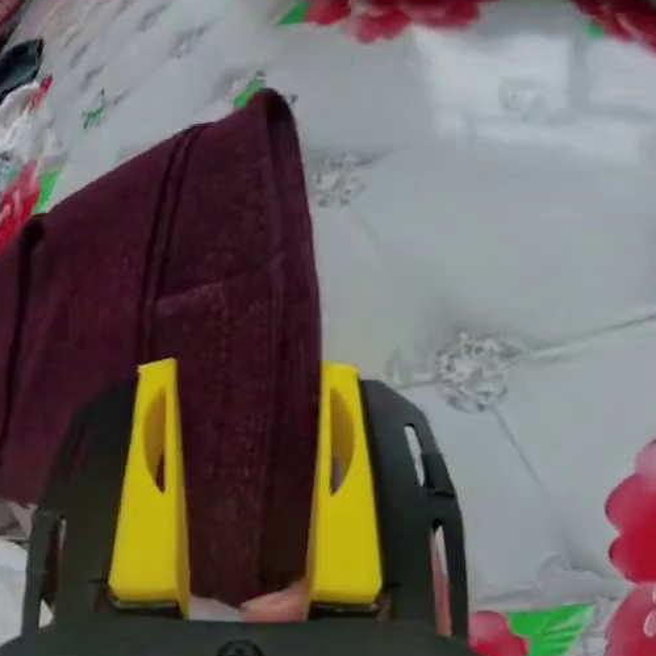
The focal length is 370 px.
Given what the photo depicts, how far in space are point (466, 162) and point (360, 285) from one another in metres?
0.086

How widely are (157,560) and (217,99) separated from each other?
11.85 inches

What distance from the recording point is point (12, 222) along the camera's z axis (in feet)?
1.259

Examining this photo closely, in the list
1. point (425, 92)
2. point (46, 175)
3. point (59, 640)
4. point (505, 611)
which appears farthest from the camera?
point (46, 175)

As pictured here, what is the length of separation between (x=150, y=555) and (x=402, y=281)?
160mm

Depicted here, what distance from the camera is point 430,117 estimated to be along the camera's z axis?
0.189 meters

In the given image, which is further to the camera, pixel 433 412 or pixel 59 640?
pixel 433 412

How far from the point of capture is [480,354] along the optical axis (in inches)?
6.52

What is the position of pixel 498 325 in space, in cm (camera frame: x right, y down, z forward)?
(7.9, -0.3, 16.5)

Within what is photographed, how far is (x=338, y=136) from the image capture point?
20.8 cm

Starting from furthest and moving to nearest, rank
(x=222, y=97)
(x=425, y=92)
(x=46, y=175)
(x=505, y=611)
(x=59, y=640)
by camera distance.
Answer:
(x=46, y=175)
(x=222, y=97)
(x=425, y=92)
(x=505, y=611)
(x=59, y=640)

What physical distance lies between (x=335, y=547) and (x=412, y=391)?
0.116 meters

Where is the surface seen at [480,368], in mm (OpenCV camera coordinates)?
(70, 17, 164)

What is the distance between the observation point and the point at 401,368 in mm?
177

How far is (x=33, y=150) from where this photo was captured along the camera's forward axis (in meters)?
0.398

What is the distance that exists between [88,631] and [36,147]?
614 mm

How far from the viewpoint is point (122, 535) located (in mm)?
56

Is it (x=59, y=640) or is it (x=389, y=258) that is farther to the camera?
(x=389, y=258)

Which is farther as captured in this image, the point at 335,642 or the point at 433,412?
the point at 433,412

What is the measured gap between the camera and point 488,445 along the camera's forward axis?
0.516ft

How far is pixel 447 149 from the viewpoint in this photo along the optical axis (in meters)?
0.184

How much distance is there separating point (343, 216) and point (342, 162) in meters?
0.034

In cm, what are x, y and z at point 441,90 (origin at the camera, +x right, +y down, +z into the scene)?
(7.1, -13.4, 18.9)
